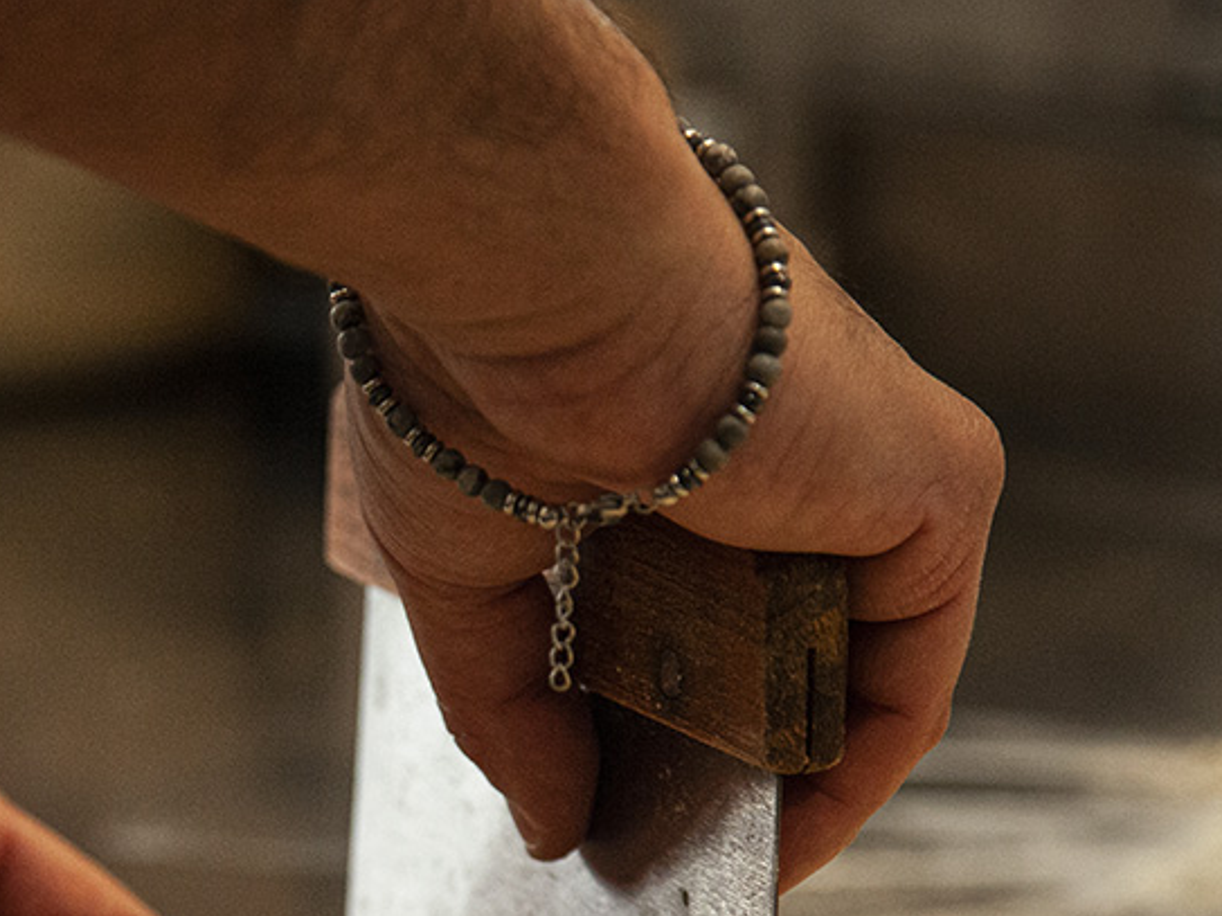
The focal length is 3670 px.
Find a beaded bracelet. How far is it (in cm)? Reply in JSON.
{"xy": [613, 500], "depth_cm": 64.6}
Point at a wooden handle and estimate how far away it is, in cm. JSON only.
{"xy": [678, 629], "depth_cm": 67.2}
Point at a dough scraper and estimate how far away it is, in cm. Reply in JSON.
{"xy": [651, 858], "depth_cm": 69.9}
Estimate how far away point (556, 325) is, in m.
0.601
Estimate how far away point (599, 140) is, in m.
0.587
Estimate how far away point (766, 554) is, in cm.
65.3
